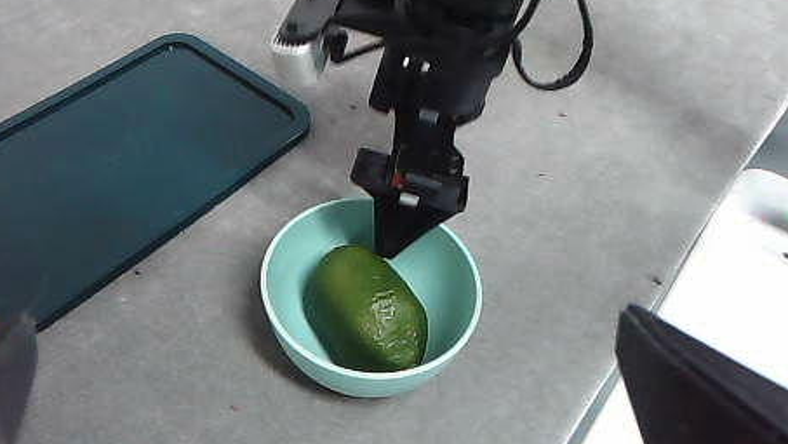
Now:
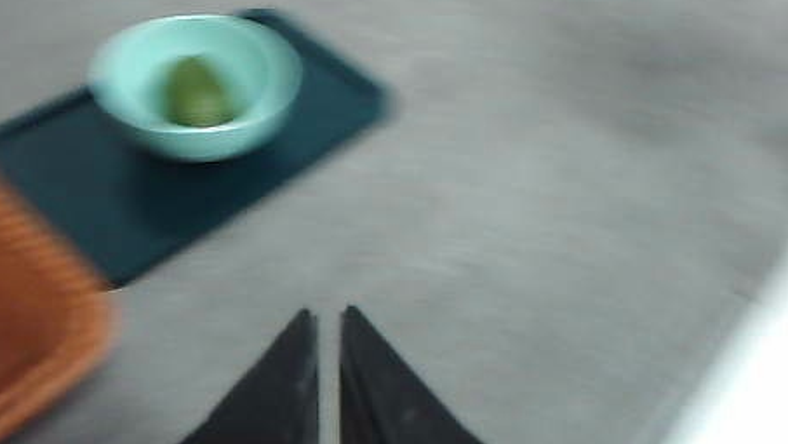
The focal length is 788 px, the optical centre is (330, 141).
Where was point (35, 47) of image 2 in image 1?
out of view
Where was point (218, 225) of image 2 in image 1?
[136, 261]
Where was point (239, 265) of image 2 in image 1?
[158, 301]
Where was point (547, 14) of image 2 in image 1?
hidden
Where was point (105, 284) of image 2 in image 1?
hidden
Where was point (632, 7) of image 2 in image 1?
[545, 16]
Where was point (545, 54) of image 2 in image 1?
hidden
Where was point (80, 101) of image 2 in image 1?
out of view
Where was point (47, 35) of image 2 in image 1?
out of view
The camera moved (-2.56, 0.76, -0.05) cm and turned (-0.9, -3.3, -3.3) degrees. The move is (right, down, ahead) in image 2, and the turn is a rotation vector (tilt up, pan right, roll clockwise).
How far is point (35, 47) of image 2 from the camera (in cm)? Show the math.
Same point in image 1: out of view, so can't triangulate
Estimated depth: about 63.2 cm
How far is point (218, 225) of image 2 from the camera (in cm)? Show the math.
Same point in image 1: (136, 261)
Lens distortion: small
Corrected for the turn = (136, 261) rotated by (0.9, 3.3, 3.3) degrees = (178, 237)
Disparity in x = 178 - 218 = -40 px
Pixels from centre = 178 - 330 = -152 px
Depth = (focal length * move right - pixels from centre * move ahead) / disparity = (788 * (-2.56) - (-152) * (-0.05)) / (-40) = (-2017.28 - 7.6) / (-40) = -2024.88 / (-40) = 50.6 cm
